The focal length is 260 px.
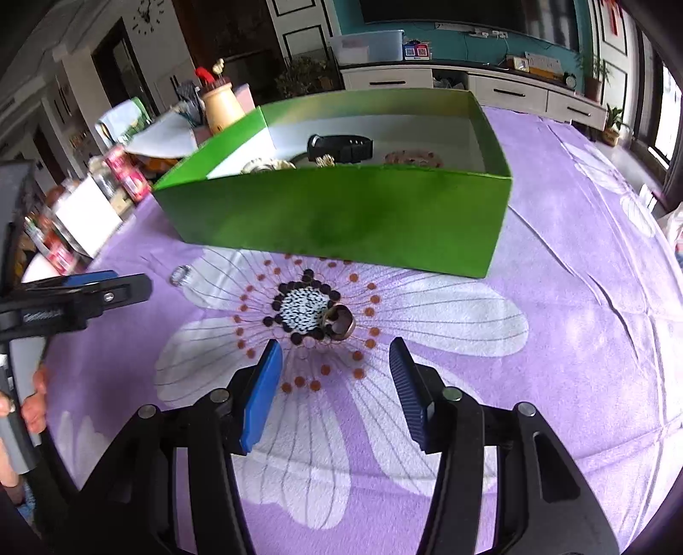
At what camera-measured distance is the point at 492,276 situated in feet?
0.492

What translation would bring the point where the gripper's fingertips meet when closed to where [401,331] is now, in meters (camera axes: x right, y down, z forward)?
(0.034, -0.006, 0.013)

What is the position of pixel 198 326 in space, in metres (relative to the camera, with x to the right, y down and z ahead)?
(-0.103, 0.036, 0.173)

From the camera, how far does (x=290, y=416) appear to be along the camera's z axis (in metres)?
0.123

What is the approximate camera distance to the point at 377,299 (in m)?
0.159

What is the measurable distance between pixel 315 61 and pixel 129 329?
2024 mm

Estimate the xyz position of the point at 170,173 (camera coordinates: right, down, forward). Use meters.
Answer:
(-0.163, -0.102, 0.204)

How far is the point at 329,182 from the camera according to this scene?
13.0 centimetres

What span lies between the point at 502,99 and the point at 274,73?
9.963 feet

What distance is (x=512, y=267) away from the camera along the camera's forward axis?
0.150 metres

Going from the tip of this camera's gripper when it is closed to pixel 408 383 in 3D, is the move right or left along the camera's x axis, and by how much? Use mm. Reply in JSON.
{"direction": "right", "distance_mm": 24}

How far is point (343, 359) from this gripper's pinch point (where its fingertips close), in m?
0.013

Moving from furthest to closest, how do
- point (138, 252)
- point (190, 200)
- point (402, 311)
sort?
1. point (138, 252)
2. point (190, 200)
3. point (402, 311)

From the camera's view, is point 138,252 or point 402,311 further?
point 138,252

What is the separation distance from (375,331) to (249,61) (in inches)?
148.45

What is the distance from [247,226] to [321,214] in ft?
0.219

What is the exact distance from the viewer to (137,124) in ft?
1.464

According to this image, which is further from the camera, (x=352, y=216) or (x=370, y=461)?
(x=352, y=216)

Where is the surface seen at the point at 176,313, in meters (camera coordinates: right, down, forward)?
(-0.132, 0.029, 0.185)

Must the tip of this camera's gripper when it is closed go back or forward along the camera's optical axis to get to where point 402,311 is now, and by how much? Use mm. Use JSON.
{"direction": "forward", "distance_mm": 21}

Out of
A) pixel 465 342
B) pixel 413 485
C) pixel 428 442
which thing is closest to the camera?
pixel 428 442

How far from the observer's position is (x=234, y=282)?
0.192 meters

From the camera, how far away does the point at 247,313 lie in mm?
171

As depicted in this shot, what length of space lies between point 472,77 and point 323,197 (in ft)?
5.910

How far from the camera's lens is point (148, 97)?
73.80 inches

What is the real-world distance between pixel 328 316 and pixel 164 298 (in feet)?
0.515

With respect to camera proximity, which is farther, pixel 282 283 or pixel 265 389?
pixel 282 283
